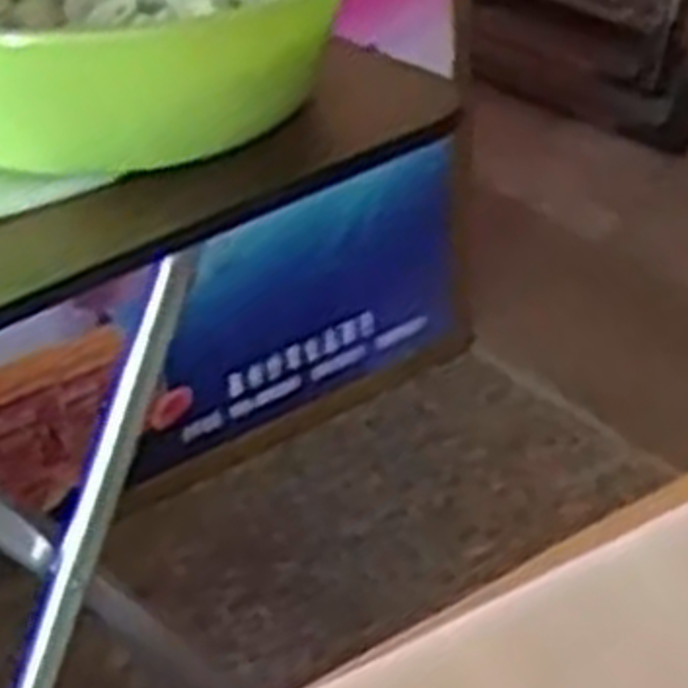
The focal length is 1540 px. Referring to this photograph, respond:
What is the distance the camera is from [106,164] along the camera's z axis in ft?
2.934

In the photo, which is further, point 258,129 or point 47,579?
point 47,579

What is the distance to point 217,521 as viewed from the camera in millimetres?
1684

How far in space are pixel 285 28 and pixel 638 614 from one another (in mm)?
466

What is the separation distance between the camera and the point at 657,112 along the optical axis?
238.1 centimetres

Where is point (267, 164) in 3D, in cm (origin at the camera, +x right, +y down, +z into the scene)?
(-4.4, -10.2, 89.3)

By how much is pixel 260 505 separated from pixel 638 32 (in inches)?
40.26

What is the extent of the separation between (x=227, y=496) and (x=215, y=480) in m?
0.031

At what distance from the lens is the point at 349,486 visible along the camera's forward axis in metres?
1.716

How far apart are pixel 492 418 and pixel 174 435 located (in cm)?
36.2

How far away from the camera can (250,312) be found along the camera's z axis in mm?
1675

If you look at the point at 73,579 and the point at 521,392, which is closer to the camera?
the point at 73,579

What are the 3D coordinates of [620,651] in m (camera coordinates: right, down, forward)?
(0.086, 0.096, 0.473)

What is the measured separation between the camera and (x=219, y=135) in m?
0.891

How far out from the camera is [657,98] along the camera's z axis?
236.7cm

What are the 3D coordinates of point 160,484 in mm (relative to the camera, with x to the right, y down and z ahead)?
(-204, 157, 1715)

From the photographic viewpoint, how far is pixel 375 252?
1.722 meters

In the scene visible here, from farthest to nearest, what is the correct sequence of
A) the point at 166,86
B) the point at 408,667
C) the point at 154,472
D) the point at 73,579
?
the point at 154,472, the point at 73,579, the point at 166,86, the point at 408,667

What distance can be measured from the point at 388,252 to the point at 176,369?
272 millimetres

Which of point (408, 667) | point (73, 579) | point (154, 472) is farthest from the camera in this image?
point (154, 472)

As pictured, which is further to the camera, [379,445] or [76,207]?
[379,445]

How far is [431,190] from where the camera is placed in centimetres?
169.4

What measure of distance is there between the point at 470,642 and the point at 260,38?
45.6 centimetres
